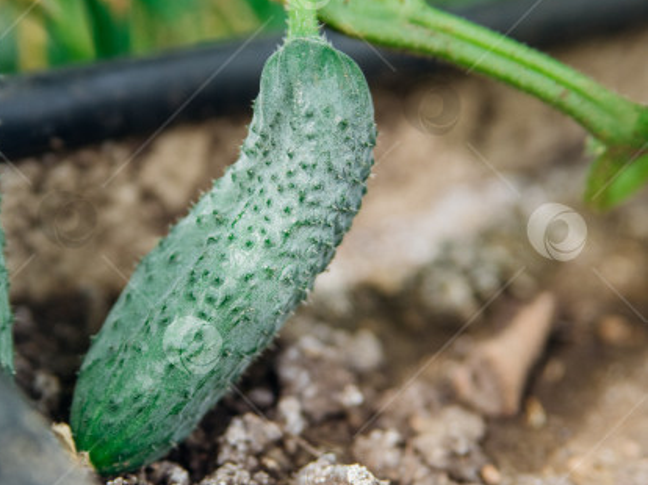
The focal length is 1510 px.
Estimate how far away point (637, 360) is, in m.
0.42
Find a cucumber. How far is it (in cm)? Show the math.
Pixel: (230, 262)
Edges: (99, 468), (356, 64)
Apparent size = sqrt((356 - 99)^2 + (468 - 64)^2) = 479 px
True size: about 10.3 cm
Depth = focal length * true size / apparent size = 1510 * 10.3 / 479 = 32.5 cm
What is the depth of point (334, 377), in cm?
39.7
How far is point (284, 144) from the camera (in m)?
0.32
